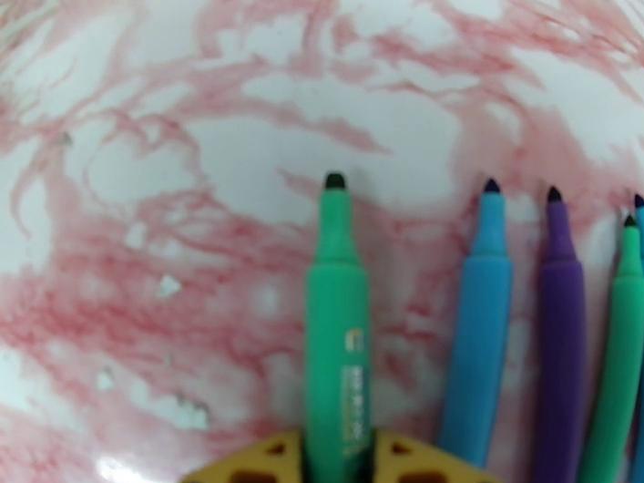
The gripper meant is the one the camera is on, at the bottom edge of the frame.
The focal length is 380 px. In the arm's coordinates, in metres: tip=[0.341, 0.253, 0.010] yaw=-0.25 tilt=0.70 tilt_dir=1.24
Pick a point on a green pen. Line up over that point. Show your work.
Green pen: pixel (603, 451)
Spot straight below the gripper: (352, 451)
Error right in the picture ≈ 0.084 m
Error up in the picture ≈ -0.014 m
Picture right, in the arm's axes = (cos(yaw), sin(yaw)) = (cos(-0.25), sin(-0.25)) = (0.969, -0.247)
Picture up, in the arm's axes = (-sin(yaw), cos(yaw)) = (0.247, 0.969)
Move = error right × picture right + error up × picture up = 0.084 × (0.969, -0.247) + (-0.014) × (0.247, 0.969) = (0.078, -0.034) m
New position = tip + move = (0.341, 0.253) + (0.078, -0.034) = (0.419, 0.219) m
Length of the move = √(0.078² + (-0.034)²) = 0.085 m
Already lined up (within 0.02 m)? 0.085 ≥ 0.02, so no
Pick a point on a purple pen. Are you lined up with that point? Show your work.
Purple pen: pixel (563, 318)
Spot straight below the gripper: (352, 451)
Error right in the picture ≈ 0.063 m
Error up in the picture ≈ 0.033 m
Picture right, in the arm's axes = (cos(yaw), sin(yaw)) = (cos(-0.25), sin(-0.25)) = (0.969, -0.247)
Picture up, in the arm's axes = (-sin(yaw), cos(yaw)) = (0.247, 0.969)
Move = error right × picture right + error up × picture up = 0.063 × (0.969, -0.247) + 0.033 × (0.247, 0.969) = (0.069, 0.016) m
New position = tip + move = (0.341, 0.253) + (0.069, 0.016) = (0.410, 0.269) m
Length of the move = √(0.069² + 0.016²) = 0.071 m
Lined up (within 0.02 m)? 0.071 ≥ 0.02, so no
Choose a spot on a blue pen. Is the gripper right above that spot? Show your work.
Blue pen: pixel (482, 323)
Spot straight below the gripper: (352, 451)
Error right in the picture ≈ 0.035 m
Error up in the picture ≈ 0.033 m
Picture right, in the arm's axes = (cos(yaw), sin(yaw)) = (cos(-0.25), sin(-0.25)) = (0.969, -0.247)
Picture up, in the arm's axes = (-sin(yaw), cos(yaw)) = (0.247, 0.969)
Move = error right × picture right + error up × picture up = 0.035 × (0.969, -0.247) + 0.033 × (0.247, 0.969) = (0.042, 0.023) m
New position = tip + move = (0.341, 0.253) + (0.042, 0.023) = (0.383, 0.276) m
Length of the move = √(0.042² + 0.023²) = 0.048 m
Lined up (within 0.02 m)? 0.048 ≥ 0.02, so no
